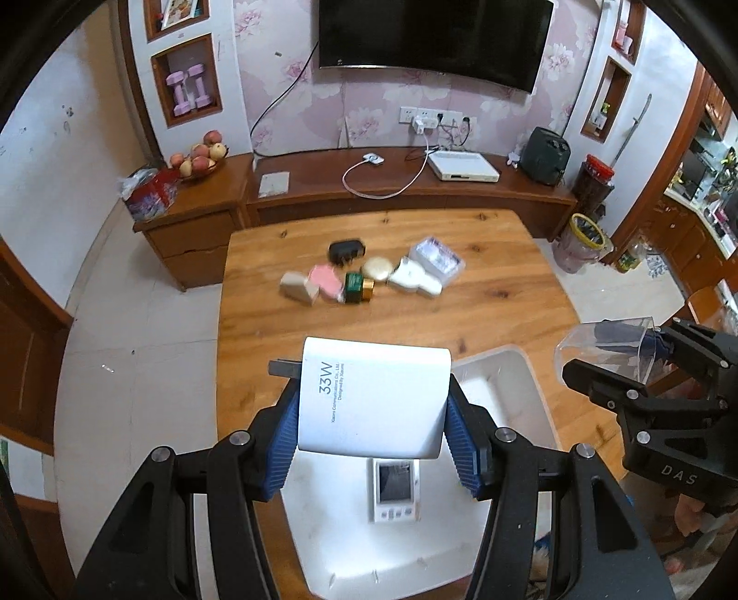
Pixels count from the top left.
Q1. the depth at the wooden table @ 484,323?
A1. 17 inches

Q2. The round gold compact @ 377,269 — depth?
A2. 18 inches

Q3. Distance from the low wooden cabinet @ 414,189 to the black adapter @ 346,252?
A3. 31 inches

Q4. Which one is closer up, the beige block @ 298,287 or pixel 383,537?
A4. pixel 383,537

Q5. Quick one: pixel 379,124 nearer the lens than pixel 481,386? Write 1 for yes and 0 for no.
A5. 0

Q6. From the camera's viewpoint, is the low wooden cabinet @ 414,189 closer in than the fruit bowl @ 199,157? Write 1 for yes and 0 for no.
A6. 0

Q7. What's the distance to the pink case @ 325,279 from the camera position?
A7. 17 inches

